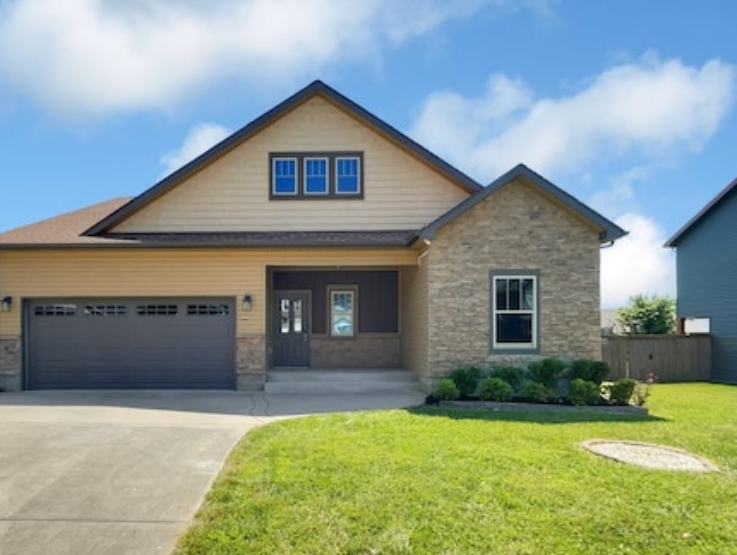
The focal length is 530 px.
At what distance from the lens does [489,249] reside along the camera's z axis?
38.9 feet

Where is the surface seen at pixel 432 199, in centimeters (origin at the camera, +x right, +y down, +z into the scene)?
(159, -202, 1399)

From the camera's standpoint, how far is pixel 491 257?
1184cm

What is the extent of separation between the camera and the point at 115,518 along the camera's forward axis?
424 centimetres

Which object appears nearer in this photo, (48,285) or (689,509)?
(689,509)

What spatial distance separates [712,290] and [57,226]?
2071 centimetres

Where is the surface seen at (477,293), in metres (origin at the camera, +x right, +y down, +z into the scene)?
(2.28, 0.35, 11.76)

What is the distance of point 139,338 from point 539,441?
9055 mm

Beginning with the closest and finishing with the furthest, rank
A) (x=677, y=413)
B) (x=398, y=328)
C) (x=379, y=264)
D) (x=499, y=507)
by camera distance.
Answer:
(x=499, y=507) < (x=677, y=413) < (x=379, y=264) < (x=398, y=328)

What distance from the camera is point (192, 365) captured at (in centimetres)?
1216

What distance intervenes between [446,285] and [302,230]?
4.04 meters

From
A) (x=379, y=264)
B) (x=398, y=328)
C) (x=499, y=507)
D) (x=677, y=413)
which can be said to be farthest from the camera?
(x=398, y=328)

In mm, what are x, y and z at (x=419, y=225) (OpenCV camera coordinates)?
(1232, -1341, 13828)

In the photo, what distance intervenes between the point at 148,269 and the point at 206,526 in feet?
30.1

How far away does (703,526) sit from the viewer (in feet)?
14.8

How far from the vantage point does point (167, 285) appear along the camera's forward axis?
12011mm

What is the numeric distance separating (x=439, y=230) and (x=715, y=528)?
7.83 m

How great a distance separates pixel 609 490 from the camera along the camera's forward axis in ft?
17.3

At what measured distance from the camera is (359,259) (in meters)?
12.6

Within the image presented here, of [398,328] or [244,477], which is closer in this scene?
[244,477]

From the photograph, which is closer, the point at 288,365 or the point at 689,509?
the point at 689,509

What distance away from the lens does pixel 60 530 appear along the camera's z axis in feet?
12.9

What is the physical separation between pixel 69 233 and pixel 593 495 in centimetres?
1236
